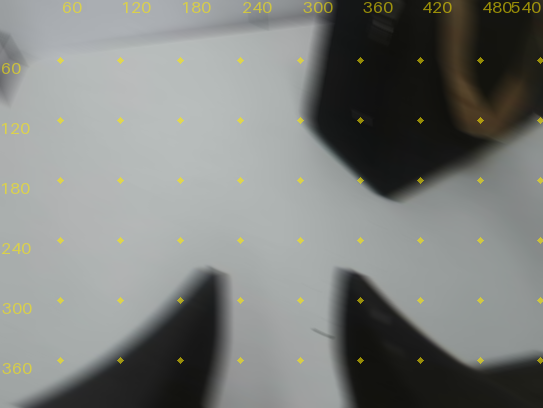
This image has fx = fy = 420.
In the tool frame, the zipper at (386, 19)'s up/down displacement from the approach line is 8.4 cm up.
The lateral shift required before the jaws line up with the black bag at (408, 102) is 10.7 cm right.
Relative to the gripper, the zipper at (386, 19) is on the right.
